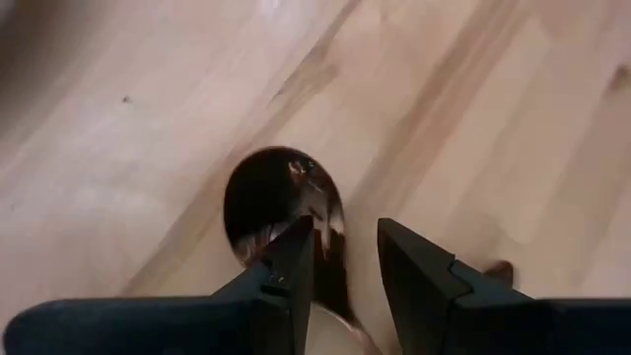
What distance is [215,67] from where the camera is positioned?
4.59 inches

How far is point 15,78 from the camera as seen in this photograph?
0.097 meters

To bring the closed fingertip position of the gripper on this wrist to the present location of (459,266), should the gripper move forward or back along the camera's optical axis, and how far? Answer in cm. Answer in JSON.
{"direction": "back", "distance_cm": 3.8}

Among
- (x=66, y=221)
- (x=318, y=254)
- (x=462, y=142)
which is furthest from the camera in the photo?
(x=462, y=142)

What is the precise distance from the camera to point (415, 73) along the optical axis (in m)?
0.144

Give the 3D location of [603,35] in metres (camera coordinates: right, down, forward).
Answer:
(0.168, -0.086, 0.186)

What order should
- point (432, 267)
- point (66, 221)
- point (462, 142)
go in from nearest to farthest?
1. point (432, 267)
2. point (66, 221)
3. point (462, 142)

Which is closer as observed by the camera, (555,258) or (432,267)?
(432,267)

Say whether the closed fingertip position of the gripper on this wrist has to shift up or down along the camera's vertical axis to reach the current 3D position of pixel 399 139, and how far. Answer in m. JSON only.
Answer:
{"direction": "up", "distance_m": 0.037}

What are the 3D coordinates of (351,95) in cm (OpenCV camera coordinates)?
(1.4, -3.6, 13.4)

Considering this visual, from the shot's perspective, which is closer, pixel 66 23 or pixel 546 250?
pixel 66 23

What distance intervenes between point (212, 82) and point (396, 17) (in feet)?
0.283

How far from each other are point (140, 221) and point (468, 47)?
16.2 centimetres

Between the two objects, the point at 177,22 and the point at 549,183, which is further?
the point at 549,183

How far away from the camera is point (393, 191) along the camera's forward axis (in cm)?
14.0

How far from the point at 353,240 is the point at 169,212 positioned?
2.82 inches

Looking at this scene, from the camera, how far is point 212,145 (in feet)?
0.380

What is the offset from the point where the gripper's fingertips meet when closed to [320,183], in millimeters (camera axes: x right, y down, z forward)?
(-9, -18, 13)

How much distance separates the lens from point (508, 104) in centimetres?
16.2

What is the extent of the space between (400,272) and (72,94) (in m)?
0.115

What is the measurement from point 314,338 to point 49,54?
13.6 centimetres

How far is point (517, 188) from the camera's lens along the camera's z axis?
164mm

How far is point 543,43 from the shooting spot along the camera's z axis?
0.560ft

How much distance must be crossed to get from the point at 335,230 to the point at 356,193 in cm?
1.8

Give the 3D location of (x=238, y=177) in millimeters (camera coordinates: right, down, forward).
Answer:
(-29, -1, 115)

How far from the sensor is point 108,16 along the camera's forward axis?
0.346 ft

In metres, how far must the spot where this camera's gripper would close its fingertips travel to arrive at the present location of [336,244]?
0.021
